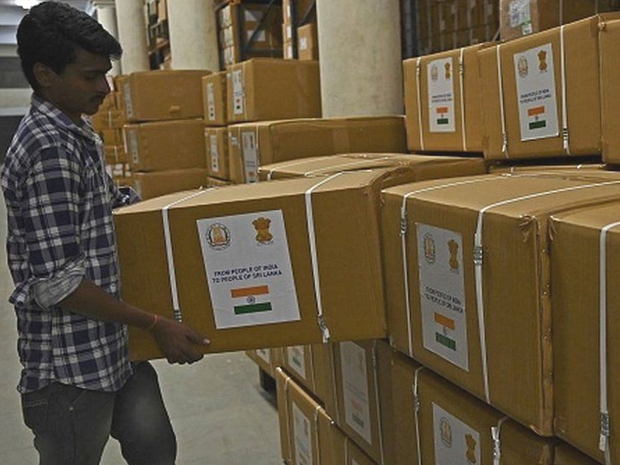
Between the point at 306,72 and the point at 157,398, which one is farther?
the point at 306,72

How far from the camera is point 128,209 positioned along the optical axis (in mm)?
1723

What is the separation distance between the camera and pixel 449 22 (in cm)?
460

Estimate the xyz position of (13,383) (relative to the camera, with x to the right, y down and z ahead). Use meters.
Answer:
(-1.65, 0.84, 4.20)

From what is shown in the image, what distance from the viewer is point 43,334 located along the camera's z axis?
5.57 feet

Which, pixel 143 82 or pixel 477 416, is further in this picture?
pixel 143 82

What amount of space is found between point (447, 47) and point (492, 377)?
145 inches

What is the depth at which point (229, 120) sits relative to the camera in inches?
191

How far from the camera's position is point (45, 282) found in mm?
1582

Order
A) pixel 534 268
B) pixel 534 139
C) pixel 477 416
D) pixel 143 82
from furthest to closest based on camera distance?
1. pixel 143 82
2. pixel 534 139
3. pixel 477 416
4. pixel 534 268

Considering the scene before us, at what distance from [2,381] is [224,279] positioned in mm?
3061

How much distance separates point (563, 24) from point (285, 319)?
1.41 m

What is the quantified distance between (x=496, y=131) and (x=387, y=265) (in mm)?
890

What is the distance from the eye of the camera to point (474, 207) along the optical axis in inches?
53.2

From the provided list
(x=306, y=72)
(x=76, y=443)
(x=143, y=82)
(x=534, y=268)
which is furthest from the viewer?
(x=143, y=82)

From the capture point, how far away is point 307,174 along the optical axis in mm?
2264

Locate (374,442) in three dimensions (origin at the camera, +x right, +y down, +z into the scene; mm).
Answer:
(176, 569, 1996)

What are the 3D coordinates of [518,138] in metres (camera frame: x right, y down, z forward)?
(0.65, -0.29, 2.26)

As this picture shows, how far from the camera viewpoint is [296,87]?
442cm

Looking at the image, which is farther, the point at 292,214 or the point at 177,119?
the point at 177,119

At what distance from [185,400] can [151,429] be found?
1883 mm

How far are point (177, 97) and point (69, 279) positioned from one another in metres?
5.10

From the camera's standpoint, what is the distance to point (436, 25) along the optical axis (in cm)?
477
